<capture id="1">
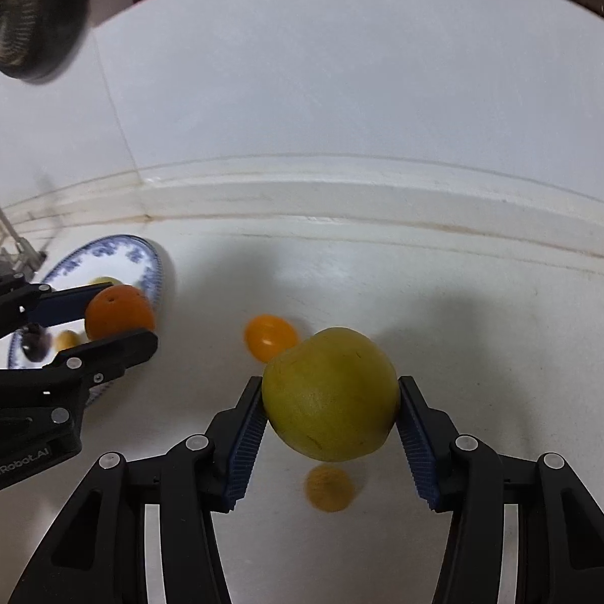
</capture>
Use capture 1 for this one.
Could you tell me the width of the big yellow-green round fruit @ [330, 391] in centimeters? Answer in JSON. {"result_cm": 4.6}
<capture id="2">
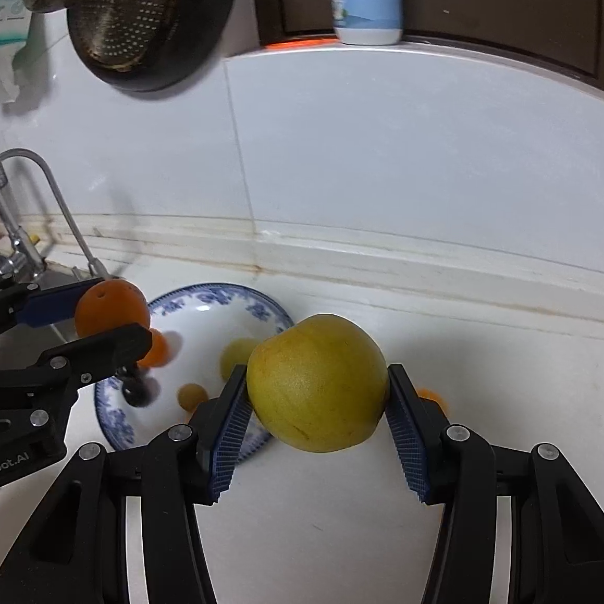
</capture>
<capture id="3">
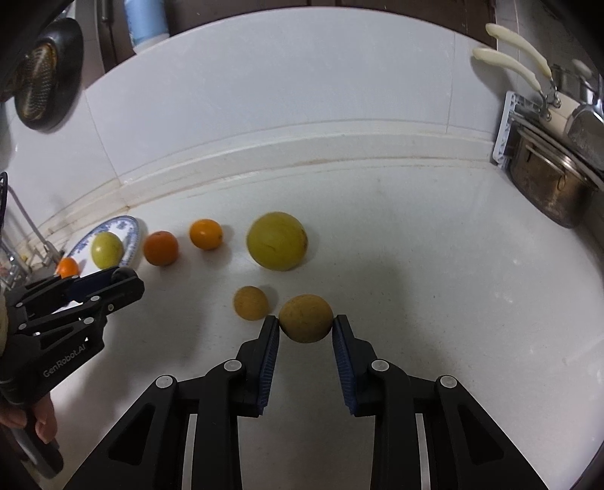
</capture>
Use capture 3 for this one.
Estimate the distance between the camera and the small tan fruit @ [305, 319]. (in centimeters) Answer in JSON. {"result_cm": 10.5}
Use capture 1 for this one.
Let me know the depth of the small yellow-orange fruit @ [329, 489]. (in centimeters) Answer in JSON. {"result_cm": 13.2}
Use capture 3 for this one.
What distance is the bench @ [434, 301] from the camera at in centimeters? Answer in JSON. {"result_cm": 16.1}
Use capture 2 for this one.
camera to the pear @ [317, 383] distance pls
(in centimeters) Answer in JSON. {"result_cm": 9.3}
